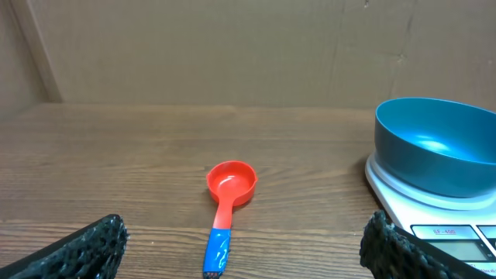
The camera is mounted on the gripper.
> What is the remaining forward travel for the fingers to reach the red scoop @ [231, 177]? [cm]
22.3
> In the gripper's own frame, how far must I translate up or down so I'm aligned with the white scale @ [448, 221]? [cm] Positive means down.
13.0
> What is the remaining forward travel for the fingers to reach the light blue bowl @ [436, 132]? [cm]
26.9
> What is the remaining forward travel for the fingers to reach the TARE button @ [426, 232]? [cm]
12.6
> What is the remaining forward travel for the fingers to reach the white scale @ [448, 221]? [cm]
13.9
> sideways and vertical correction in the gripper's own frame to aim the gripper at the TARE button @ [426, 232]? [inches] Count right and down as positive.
(7.5, 5.3)
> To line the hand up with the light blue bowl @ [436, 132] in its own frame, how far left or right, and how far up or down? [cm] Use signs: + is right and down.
(28.0, 8.2)
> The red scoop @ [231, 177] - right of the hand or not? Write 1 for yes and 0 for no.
0
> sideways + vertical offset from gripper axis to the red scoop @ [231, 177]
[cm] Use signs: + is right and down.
(-2.5, 13.1)
